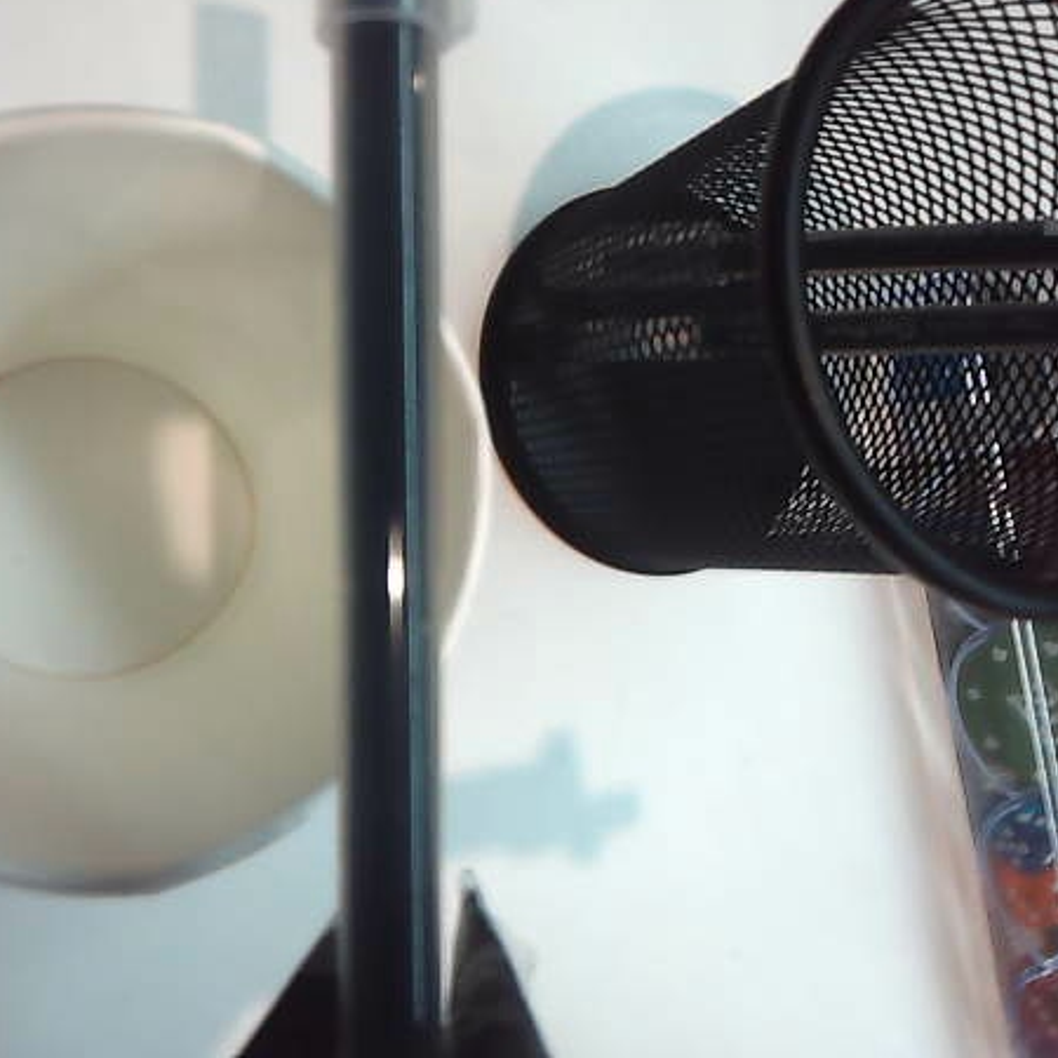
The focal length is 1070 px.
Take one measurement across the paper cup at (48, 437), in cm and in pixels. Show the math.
Actual size ≈ 7.2 cm
Opposite edges: (48, 114), (48, 887)
Apparent size = 887 − 114 = 773 px
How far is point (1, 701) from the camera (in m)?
0.152
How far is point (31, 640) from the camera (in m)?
0.172
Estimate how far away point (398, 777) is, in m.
0.078
